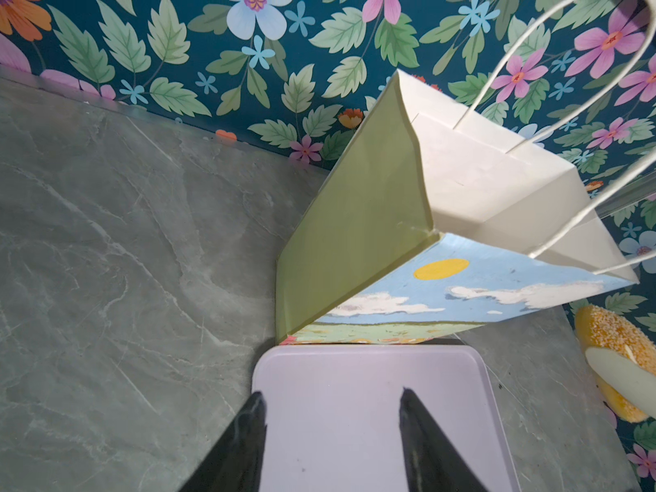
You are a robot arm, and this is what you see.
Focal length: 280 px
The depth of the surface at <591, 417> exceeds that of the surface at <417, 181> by 16 inches.
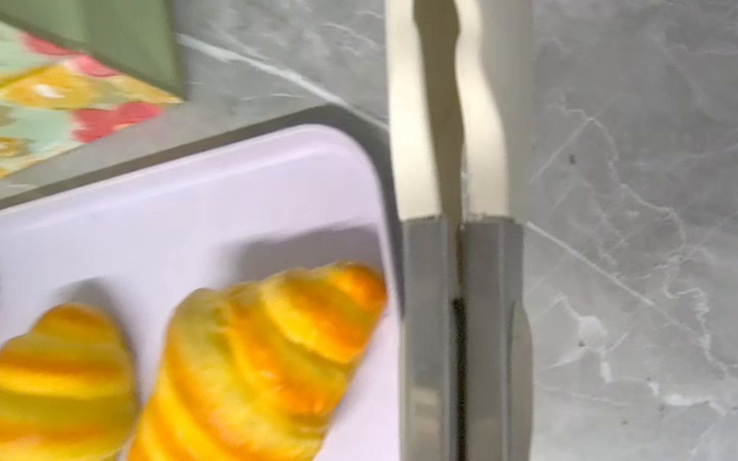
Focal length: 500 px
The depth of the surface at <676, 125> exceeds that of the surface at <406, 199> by 4 inches.
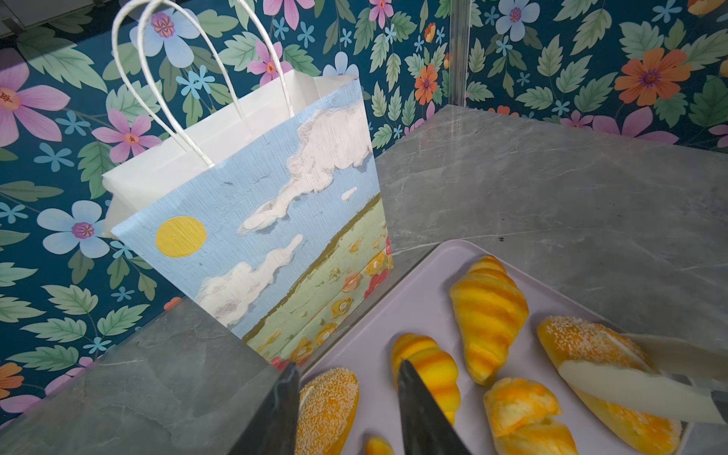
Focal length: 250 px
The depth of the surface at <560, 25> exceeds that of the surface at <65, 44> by 8 inches.
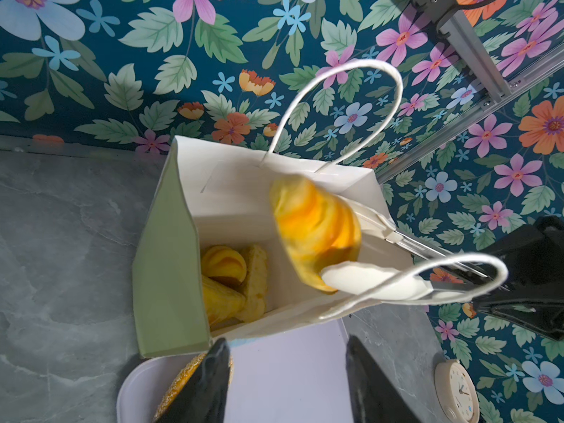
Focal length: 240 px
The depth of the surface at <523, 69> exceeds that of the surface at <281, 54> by 7 inches.
